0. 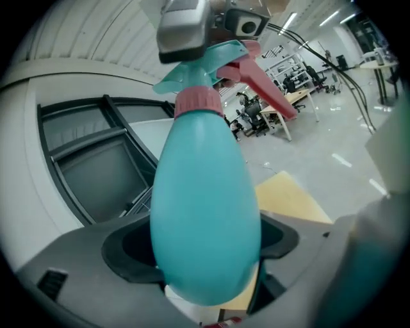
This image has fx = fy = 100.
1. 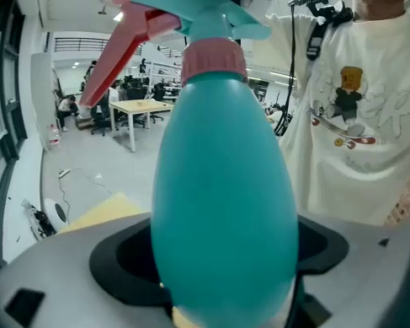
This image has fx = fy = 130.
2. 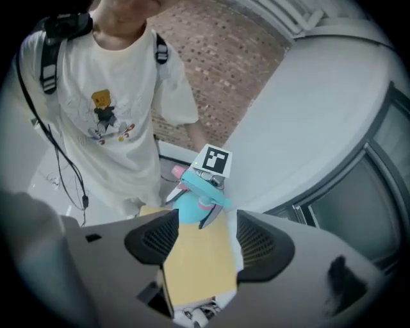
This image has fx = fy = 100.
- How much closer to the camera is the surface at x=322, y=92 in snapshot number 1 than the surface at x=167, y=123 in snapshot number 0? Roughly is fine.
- 1.9 m.
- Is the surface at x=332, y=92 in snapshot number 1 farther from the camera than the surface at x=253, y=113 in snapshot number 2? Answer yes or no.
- No.
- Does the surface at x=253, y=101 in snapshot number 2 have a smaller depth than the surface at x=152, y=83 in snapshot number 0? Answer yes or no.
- Yes.
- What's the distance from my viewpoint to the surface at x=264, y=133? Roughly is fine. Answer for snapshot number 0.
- Roughly 2.9 m.
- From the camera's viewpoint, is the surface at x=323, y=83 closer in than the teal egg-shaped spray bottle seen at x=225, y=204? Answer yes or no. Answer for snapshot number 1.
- No.
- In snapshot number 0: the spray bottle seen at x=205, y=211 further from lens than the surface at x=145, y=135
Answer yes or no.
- No.
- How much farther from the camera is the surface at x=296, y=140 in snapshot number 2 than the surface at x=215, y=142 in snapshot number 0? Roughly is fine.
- 0.5 m.
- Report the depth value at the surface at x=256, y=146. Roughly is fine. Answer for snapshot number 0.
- Roughly 2.6 m.
